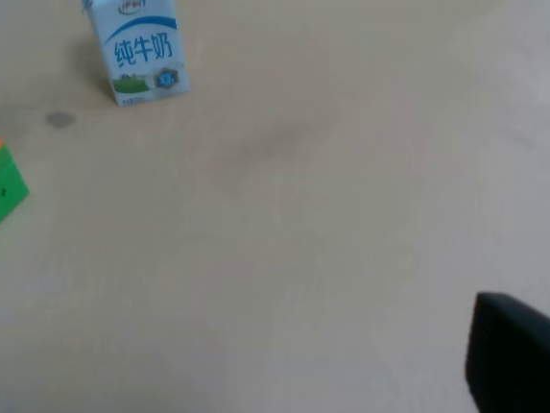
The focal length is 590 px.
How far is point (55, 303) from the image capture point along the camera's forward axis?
15.78 inches

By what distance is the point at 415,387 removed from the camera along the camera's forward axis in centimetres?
37.1

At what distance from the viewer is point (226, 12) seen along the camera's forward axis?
1.920ft

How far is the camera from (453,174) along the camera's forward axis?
1.544 feet

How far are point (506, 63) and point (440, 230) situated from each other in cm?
20.4

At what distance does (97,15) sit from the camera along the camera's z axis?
43.8cm

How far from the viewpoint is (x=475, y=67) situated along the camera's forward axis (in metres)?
0.542

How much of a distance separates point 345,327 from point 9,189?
261 mm

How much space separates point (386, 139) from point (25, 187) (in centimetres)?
28.7

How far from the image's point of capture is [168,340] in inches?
15.22

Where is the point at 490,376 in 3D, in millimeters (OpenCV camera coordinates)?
(41, 32, 111)

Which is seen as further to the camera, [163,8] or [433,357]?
[163,8]

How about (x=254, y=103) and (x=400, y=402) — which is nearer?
(x=400, y=402)

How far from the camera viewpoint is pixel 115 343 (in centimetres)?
38.5

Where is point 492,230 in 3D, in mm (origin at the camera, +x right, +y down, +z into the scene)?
(162, 18, 440)

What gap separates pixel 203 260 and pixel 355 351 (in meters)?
0.123

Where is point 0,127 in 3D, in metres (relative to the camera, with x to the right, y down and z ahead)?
(-0.228, -0.066, 0.494)

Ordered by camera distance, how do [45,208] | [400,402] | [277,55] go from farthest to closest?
[277,55], [45,208], [400,402]

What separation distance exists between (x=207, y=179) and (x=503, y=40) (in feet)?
1.040

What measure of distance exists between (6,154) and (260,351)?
0.737 ft

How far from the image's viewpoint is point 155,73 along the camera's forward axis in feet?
1.614

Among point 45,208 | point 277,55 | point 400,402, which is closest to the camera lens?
point 400,402
